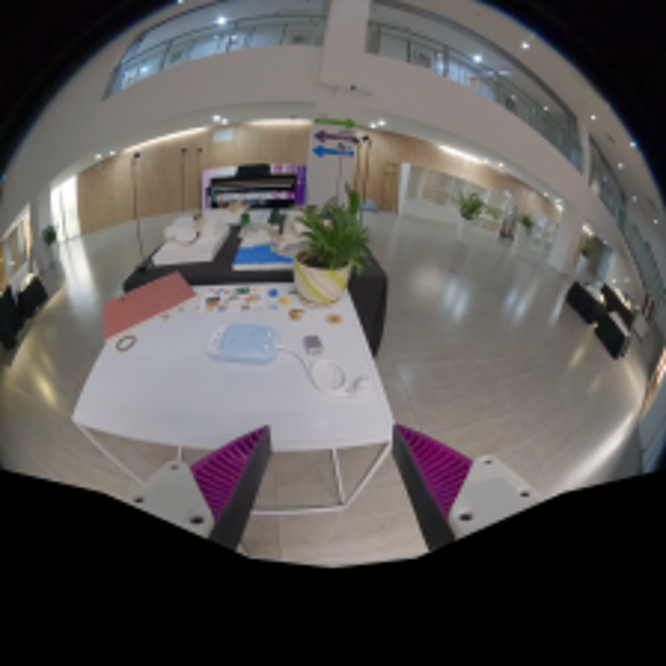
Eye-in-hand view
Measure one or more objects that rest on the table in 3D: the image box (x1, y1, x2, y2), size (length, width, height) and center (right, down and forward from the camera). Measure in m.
light blue power strip: [208, 324, 277, 366]; [0.174, 0.099, 0.035]; [-0.232, 0.034, 0.633] m

